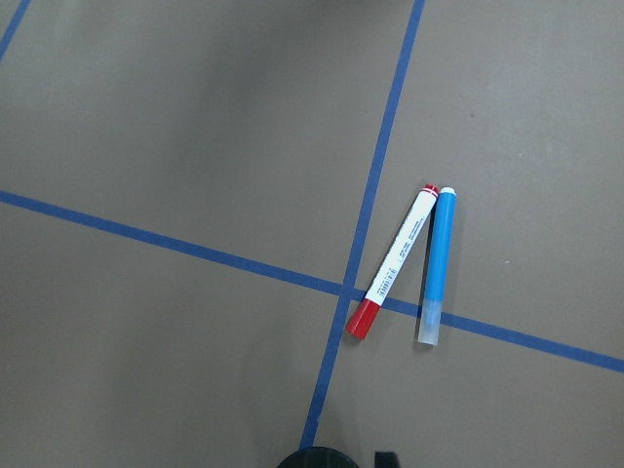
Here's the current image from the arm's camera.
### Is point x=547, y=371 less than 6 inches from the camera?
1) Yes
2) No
2

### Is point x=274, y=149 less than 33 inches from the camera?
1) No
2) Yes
2

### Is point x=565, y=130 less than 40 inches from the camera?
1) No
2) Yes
2

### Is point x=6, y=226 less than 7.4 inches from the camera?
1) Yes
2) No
2

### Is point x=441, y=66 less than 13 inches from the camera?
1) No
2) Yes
1

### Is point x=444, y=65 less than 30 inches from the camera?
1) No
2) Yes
2

